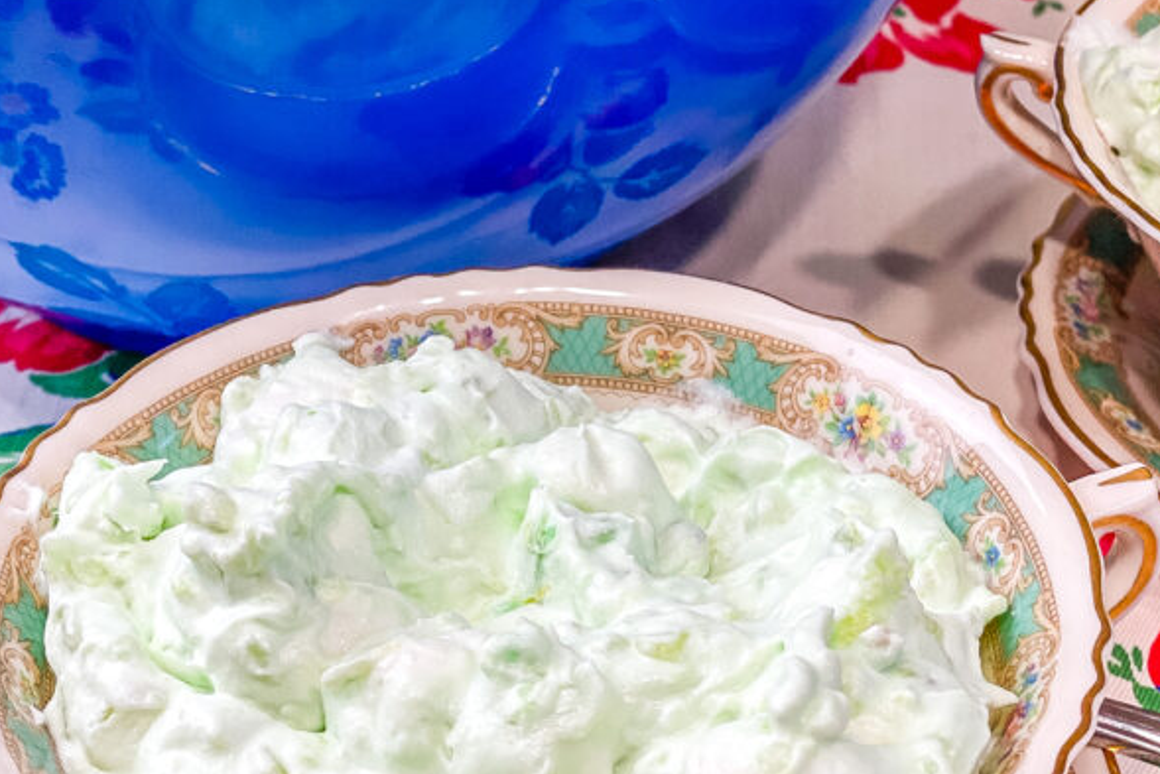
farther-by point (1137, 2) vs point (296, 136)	65 millimeters.
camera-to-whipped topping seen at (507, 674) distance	334 millimeters.
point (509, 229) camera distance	446 millimeters.
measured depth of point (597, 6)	410 millimeters.
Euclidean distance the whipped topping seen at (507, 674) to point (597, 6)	116 millimeters.
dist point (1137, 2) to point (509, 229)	118 millimeters.
